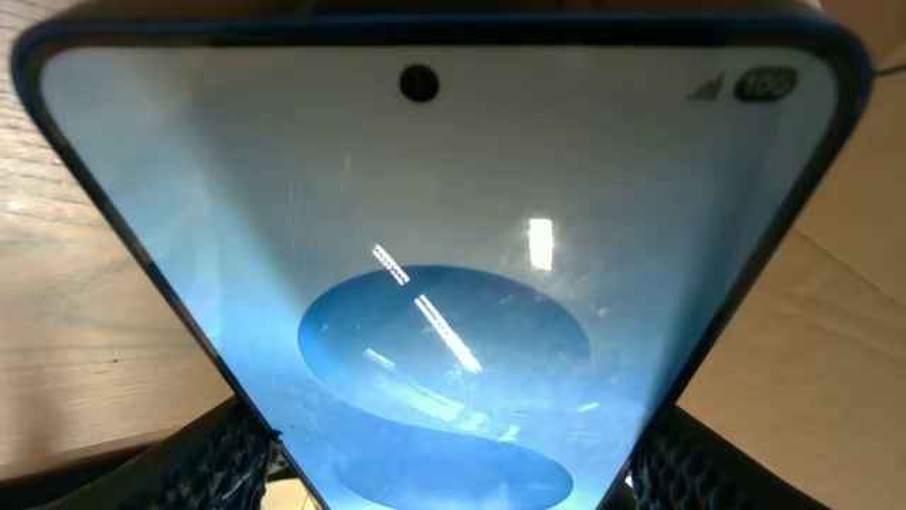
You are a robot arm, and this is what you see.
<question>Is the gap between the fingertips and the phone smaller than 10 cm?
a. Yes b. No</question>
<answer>a</answer>
